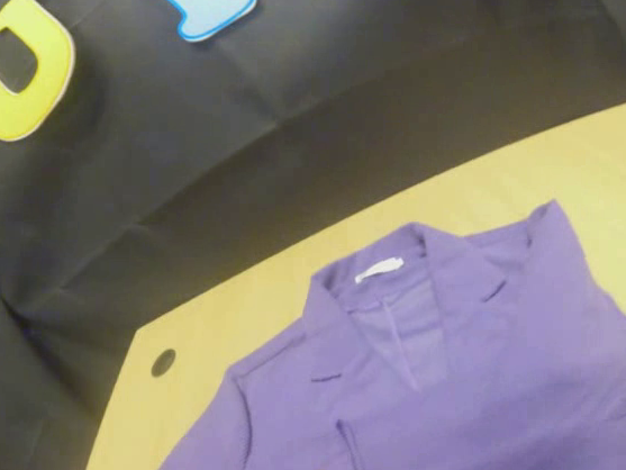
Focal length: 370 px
[INFO] pixel of the purple collared garment: (455, 394)
[INFO] camera-to-point (566, 229) distance: 0.260 metres
